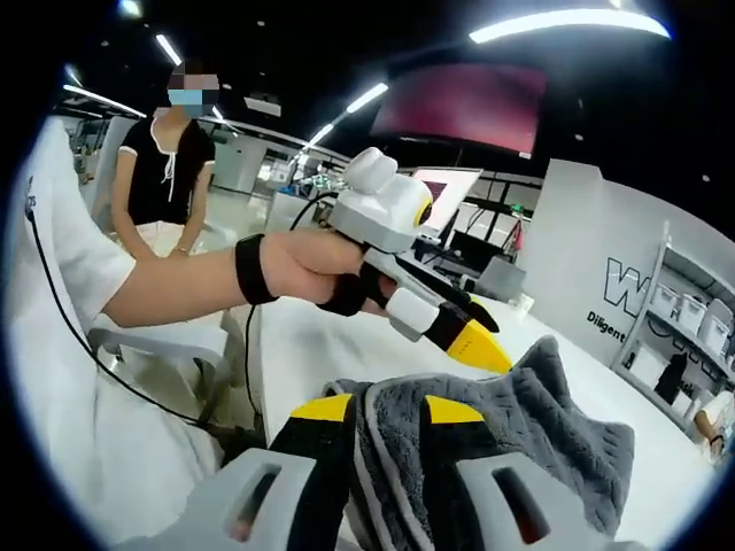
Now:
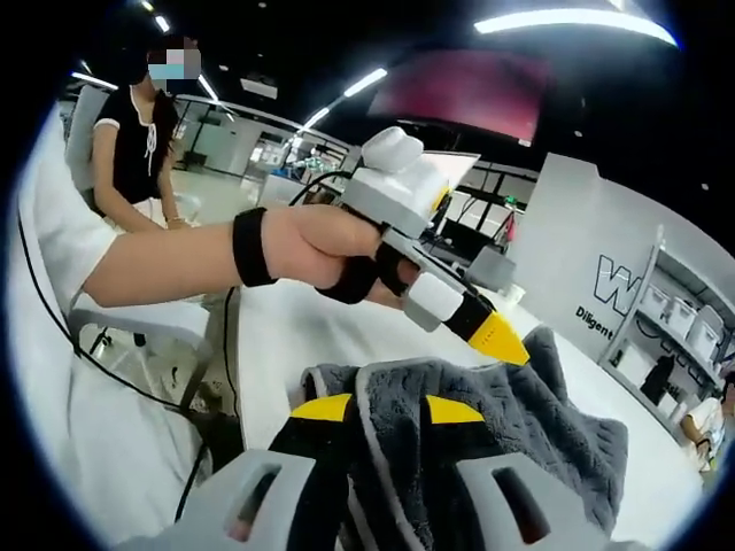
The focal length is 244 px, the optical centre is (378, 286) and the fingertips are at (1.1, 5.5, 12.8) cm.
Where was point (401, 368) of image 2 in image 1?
[410, 383]
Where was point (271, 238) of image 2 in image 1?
[269, 261]
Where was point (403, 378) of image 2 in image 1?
[412, 392]
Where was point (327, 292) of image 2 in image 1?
[325, 306]
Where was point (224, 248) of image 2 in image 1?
[228, 271]
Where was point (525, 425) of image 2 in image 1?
[528, 431]
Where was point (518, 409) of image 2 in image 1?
[522, 416]
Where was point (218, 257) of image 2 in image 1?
[223, 279]
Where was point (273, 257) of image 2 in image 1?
[272, 278]
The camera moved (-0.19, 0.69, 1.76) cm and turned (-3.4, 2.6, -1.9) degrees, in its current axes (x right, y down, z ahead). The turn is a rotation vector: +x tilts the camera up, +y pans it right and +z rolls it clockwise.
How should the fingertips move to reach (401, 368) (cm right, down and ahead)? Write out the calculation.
Match in image 1: (410, 383)
Lens distortion: small
Corrected for the turn = (410, 383) rotated by (3.4, -2.6, 1.9) degrees = (395, 367)
Parallax in x = 395 - 401 = -6 px, too small to triangulate
Estimated depth ≈ 16.5 cm
Right of the camera ≈ 1.6 cm
Down from the camera ≈ 5.8 cm
From the fingertips = (right, down, depth) - fingertips = (1.6, 5.8, 16.5) - (1.1, 5.5, 12.8) = (0.5, 0.3, 3.7) cm
Between the fingers? no
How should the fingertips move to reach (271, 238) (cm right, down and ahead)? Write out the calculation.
Match in image 1: (269, 261)
Lens distortion: too large to triangulate
Estimated depth ≈ 16.1 cm
Right of the camera ≈ -7.7 cm
Down from the camera ≈ -3.5 cm
From the fingertips = (right, down, depth) - fingertips = (-7.7, -3.5, 16.1) - (1.1, 5.5, 12.8) = (-8.8, -9.0, 3.3) cm
Between the fingers? no
